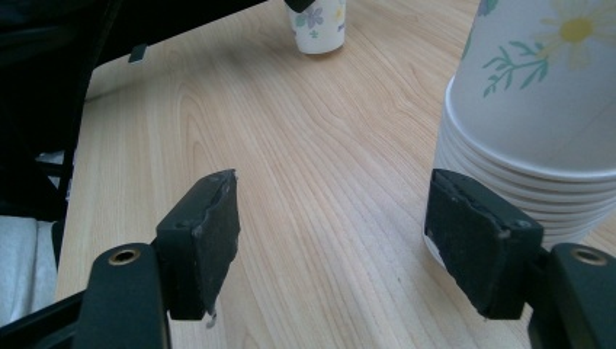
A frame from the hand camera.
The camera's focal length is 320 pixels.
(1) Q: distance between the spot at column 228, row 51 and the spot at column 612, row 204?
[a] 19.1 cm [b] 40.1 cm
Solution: [b]
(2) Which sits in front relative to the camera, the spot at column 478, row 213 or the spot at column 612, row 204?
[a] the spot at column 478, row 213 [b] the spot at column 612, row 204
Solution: [a]
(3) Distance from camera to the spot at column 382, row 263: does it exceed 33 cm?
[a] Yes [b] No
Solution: [b]
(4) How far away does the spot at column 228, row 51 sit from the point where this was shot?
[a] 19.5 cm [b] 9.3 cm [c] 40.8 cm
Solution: [c]
